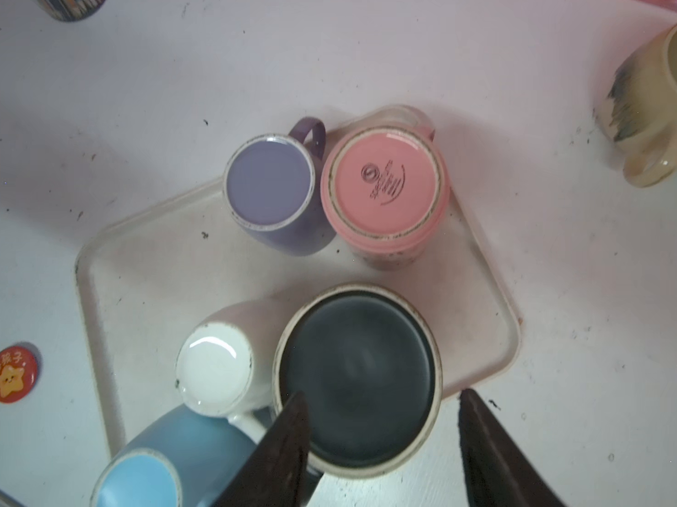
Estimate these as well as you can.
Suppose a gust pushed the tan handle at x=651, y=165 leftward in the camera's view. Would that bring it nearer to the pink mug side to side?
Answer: Yes
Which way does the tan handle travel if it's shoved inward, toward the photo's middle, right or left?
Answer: Left
